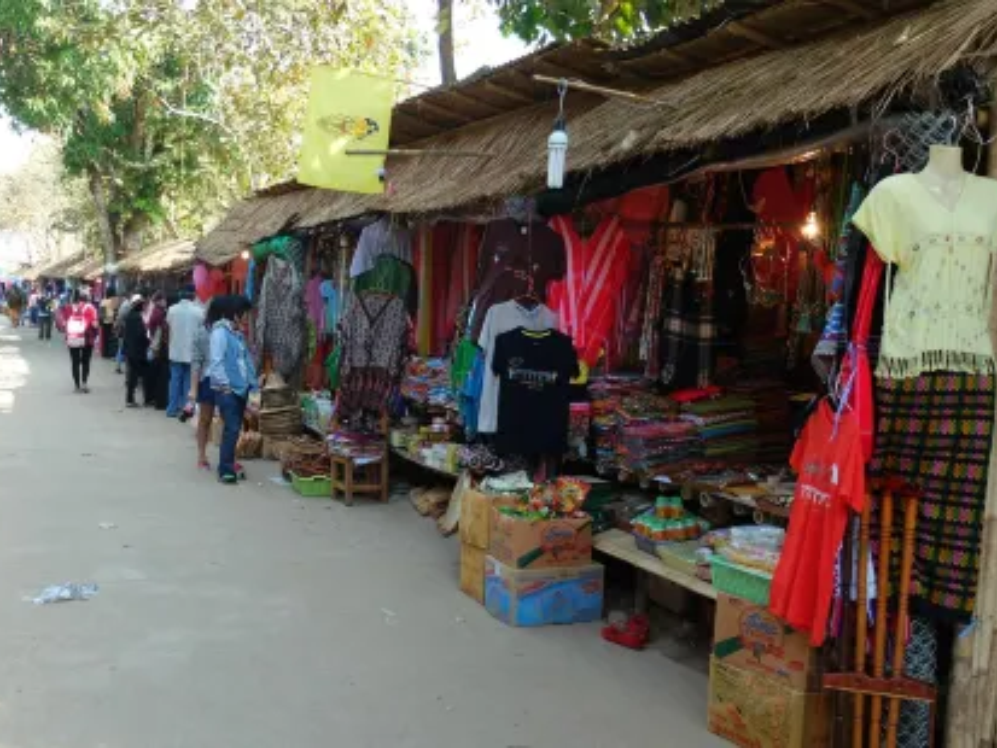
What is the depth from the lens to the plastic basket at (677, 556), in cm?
544.9
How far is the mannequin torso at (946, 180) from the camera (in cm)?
367.8
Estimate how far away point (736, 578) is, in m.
4.574
